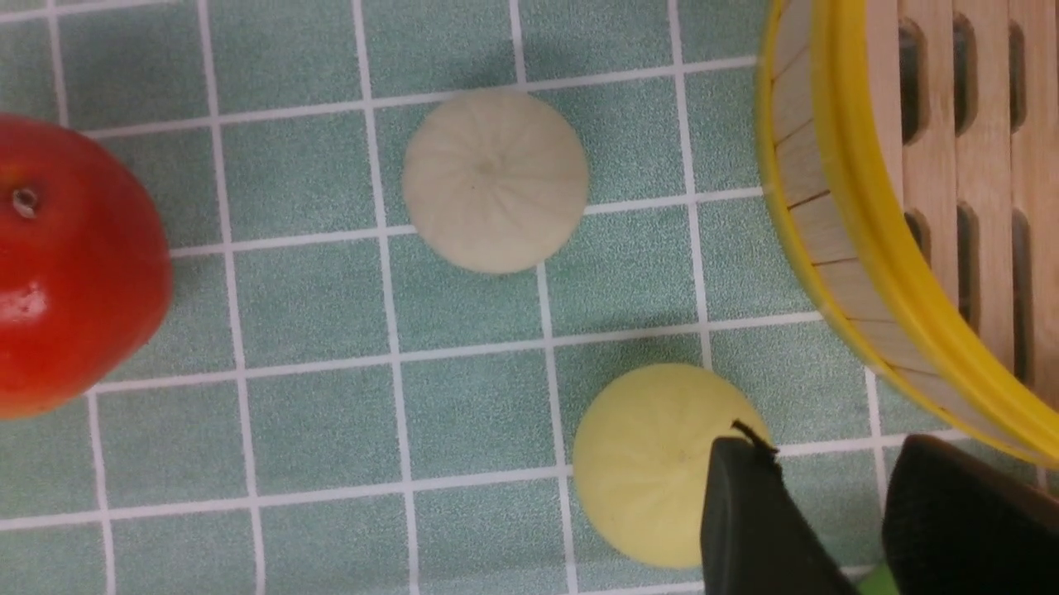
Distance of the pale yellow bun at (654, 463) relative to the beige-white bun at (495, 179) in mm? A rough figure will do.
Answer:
~82 millimetres
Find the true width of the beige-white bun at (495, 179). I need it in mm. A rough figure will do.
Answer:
Somewhere near 50 millimetres.
